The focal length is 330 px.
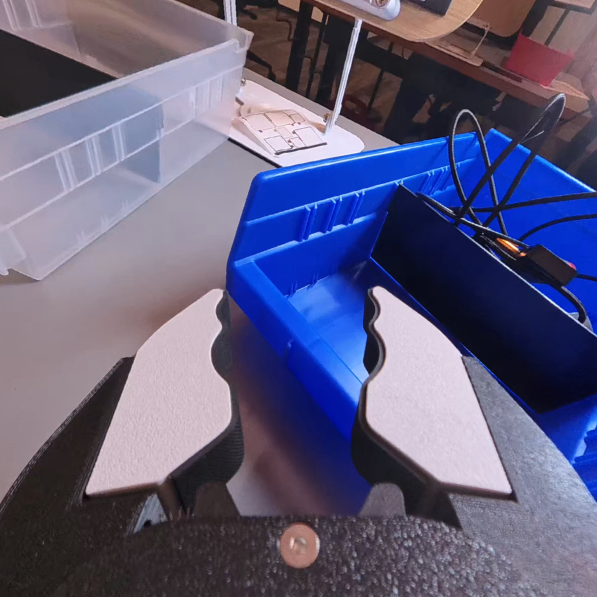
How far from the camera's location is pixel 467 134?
0.29 meters

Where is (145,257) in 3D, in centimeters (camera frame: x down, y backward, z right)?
(-3.0, -25.3, -11.5)

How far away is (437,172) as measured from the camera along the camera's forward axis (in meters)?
0.29

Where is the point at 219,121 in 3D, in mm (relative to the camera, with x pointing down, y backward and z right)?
(-181, -351, -81)

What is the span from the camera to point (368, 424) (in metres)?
0.07

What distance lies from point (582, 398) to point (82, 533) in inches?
10.82

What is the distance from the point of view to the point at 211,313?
4.26 inches

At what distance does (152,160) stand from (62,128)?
0.10 meters

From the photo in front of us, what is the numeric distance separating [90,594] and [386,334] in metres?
0.08

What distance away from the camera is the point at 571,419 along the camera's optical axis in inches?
7.97

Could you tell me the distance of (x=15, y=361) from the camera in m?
0.18

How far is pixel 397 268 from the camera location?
0.29m

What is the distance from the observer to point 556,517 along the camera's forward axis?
0.06 meters

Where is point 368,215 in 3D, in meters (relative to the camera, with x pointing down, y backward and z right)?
(-0.064, -0.264, 0.055)

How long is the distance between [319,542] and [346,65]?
434 mm

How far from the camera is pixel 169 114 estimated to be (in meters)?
0.26
